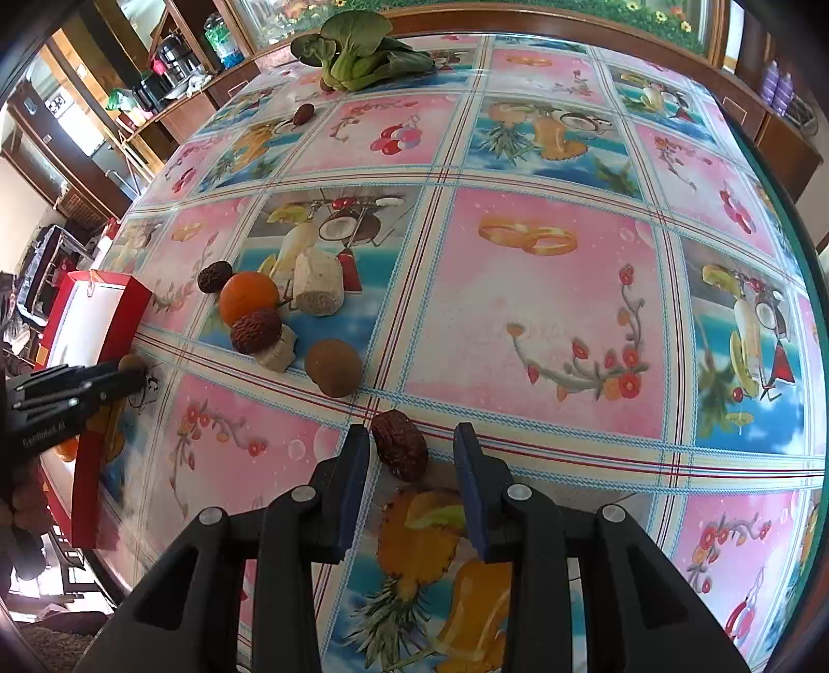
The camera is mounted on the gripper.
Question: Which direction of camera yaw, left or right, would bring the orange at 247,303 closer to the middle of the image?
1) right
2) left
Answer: 2

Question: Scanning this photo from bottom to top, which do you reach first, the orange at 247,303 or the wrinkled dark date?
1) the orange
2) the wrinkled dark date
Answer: 2

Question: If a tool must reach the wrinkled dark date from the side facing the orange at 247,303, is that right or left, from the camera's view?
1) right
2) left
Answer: 2

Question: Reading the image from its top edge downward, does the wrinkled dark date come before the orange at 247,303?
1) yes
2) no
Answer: 2

